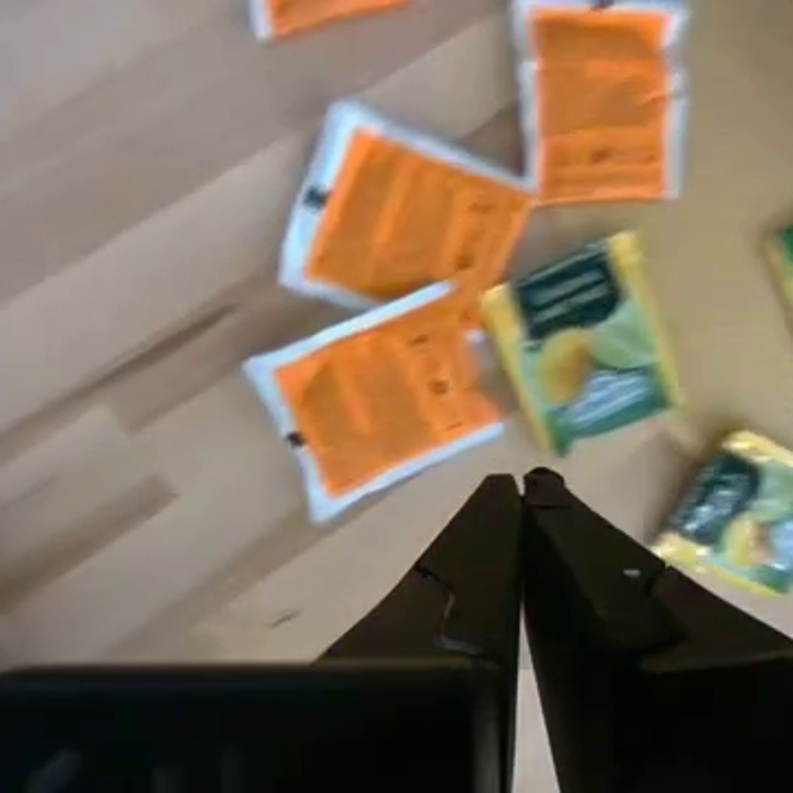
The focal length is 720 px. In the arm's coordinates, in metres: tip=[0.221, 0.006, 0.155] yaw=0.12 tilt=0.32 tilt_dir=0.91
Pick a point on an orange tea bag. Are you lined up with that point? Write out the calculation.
Orange tea bag: pixel (602, 47)
Spot straight below the gripper: (393, 384)
Error right in the image ≈ 0.077 m
Error up in the image ≈ 0.123 m
Image right, in the arm's axes = (cos(yaw), sin(yaw)) = (cos(0.12), sin(0.12)) = (0.993, 0.120)
Image up, in the arm's axes = (-sin(yaw), cos(yaw)) = (-0.120, 0.993)
Move = error right * image right + error up * image up = 0.077 * (0.993, 0.120) + 0.123 * (-0.120, 0.993) = (0.062, 0.131) m
Goal = tip + move = (0.221, 0.006) + (0.062, 0.131) = (0.283, 0.137) m
Distance to move = sqrt(0.062^2 + 0.131^2) = 0.145 m
Lined up (within 0.02 m)? 0.145 >= 0.02, so no
